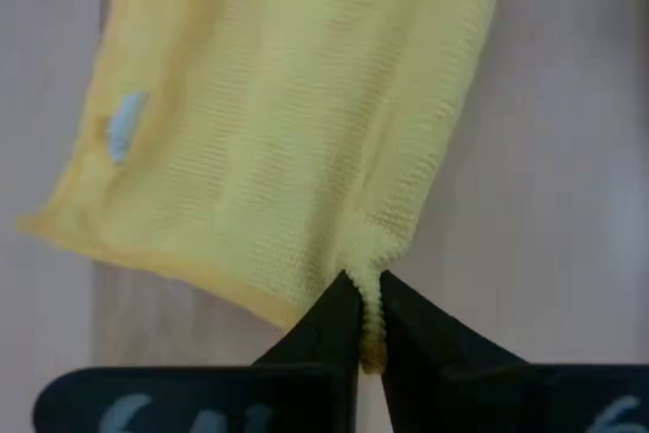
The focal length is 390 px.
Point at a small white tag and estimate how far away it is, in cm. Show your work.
Pixel: (121, 128)
Edge pixels: (111, 157), (135, 93)
Apparent size = sqrt((135 - 111)**2 + (157 - 93)**2) = 68 px
Physical size ~ 2.4 cm
Depth = focal length * physical size / apparent size = 390 * 2.4 / 68 = 13.8 cm
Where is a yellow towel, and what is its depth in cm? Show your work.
Pixel: (263, 191)
Edge pixels: (93, 81), (429, 185)
Apparent size = sqrt((429 - 93)**2 + (185 - 81)**2) = 352 px
Physical size ~ 12.0 cm
Depth = focal length * physical size / apparent size = 390 * 12.0 / 352 = 13.3 cm
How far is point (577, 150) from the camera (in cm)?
14.5
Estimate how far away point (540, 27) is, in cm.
14.4
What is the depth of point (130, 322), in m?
0.149
